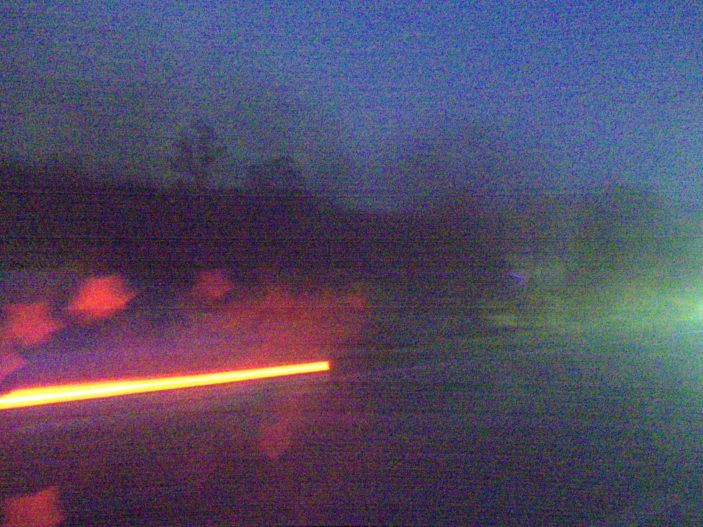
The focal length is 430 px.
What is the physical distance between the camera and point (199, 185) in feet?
37.4

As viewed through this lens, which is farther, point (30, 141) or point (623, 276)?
point (623, 276)

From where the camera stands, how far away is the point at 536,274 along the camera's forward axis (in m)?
16.4

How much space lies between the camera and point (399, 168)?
14.0 meters

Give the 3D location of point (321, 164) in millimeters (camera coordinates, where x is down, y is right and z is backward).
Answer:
(-2675, -847, -12108)

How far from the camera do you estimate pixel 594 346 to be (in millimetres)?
8548

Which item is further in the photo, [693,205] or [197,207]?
[693,205]

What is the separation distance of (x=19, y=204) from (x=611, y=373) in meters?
11.9

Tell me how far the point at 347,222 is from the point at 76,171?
678cm

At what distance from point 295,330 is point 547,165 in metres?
15.3

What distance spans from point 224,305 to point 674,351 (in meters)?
8.77

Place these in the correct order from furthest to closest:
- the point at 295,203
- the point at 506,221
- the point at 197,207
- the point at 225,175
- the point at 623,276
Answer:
the point at 623,276 > the point at 506,221 > the point at 295,203 > the point at 225,175 > the point at 197,207

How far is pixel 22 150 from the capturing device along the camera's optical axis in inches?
378

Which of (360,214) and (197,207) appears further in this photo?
(360,214)

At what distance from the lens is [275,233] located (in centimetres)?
1124

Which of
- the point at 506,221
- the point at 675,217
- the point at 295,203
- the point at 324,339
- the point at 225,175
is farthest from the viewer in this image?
the point at 675,217

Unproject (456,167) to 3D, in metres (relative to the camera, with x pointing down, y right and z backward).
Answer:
(-3.14, 3.55, -14.90)

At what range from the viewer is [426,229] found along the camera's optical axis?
1466 centimetres

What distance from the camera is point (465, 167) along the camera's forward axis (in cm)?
1501

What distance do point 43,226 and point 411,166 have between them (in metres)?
10.2

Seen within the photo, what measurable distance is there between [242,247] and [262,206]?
210 cm

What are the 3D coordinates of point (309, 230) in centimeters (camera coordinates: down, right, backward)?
(-85, -114, -1167)

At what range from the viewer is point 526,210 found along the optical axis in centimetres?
1201
